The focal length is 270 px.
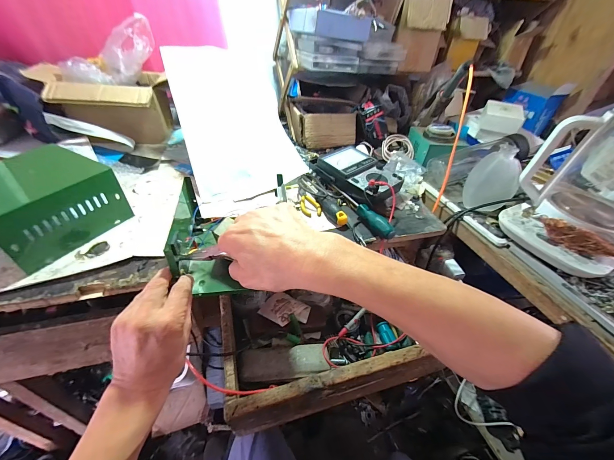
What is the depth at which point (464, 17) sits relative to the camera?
2.350ft

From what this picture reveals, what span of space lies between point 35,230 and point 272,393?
406 millimetres

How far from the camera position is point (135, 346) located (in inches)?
11.14

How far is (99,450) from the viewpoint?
24.9 centimetres

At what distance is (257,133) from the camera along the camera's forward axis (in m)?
0.667

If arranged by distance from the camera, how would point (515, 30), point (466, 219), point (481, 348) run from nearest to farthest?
point (481, 348) → point (466, 219) → point (515, 30)

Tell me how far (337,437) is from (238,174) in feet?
3.045

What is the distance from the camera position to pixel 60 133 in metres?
0.628

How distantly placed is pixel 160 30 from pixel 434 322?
929 mm

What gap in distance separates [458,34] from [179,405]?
1.297 metres

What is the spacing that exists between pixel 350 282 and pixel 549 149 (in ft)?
1.521

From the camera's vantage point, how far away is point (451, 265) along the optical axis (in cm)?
61.5

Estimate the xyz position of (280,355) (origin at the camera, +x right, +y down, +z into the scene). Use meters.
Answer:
(-0.044, 0.214, 0.463)

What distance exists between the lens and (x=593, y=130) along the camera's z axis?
1.417 feet

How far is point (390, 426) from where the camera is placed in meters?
0.856

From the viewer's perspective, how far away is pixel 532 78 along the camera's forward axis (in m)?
0.832

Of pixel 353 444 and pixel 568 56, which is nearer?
pixel 568 56

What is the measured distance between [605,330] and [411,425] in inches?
28.38

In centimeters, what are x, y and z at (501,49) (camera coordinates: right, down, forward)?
(55.5, -51.6, 77.6)

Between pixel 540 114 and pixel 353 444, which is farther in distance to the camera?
pixel 353 444

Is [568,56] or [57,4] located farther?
[568,56]

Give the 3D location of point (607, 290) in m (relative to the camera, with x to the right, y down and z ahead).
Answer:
(0.442, 0.090, 0.400)

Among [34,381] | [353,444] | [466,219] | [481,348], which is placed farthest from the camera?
[353,444]
